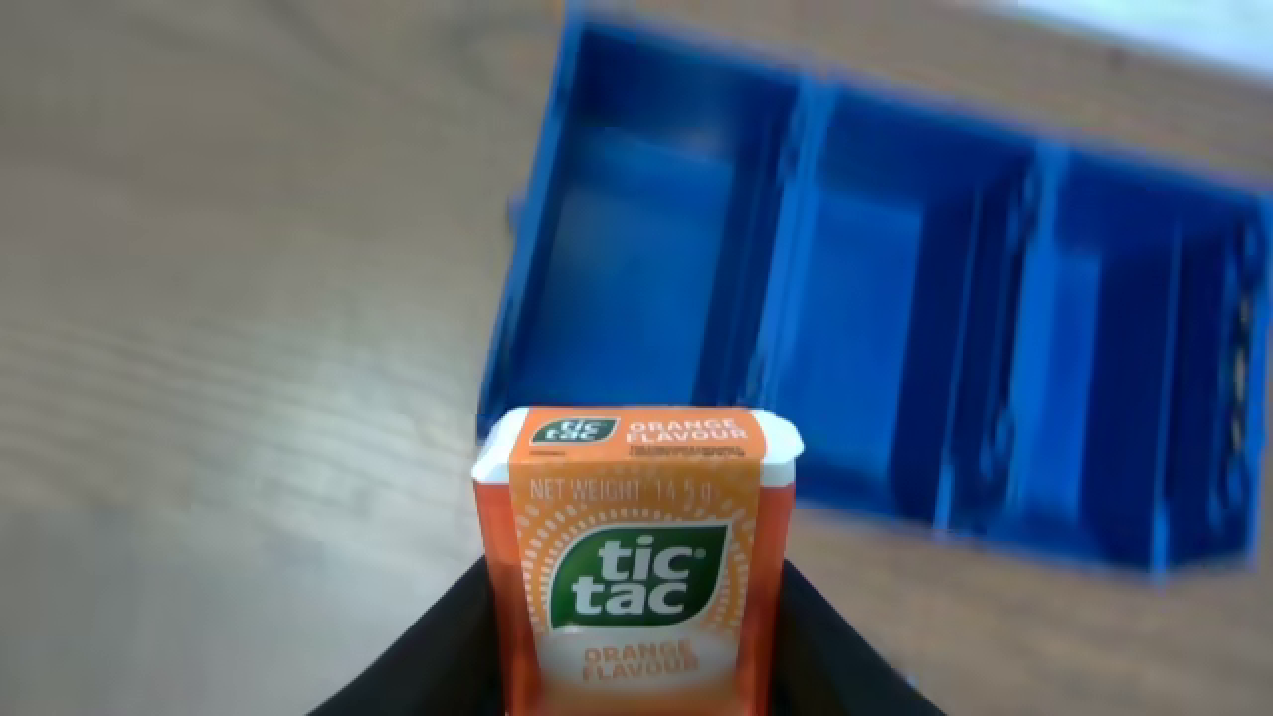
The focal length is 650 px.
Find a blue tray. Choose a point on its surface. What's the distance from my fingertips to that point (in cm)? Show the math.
Where the fingertips would meet: pixel (624, 598), depth ≈ 9.6 cm
Blue tray: pixel (806, 229), depth ≈ 24.0 cm
Forward = object depth − fingertip depth = 24.0 − 9.6 = 14.4 cm
Right of the fingertips ≈ 6.8 cm
Down from the fingertips ≈ -8.4 cm
Total distance = √(forward² + right² + down²) = √(14.4² + 6.8² + (-8.4)²) = 18.0 cm
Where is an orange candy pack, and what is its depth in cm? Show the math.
Location: (639, 496)
Opposite edges: (488, 561), (780, 561)
Apparent size = 780 − 488 = 292 px
Real size ≈ 3.3 cm
Depth = focal length × real size ÷ apparent size = 650 × 3.3 ÷ 292 = 7.3 cm
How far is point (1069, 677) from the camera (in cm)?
31.9
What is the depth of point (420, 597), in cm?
28.5
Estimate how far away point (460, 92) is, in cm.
31.6
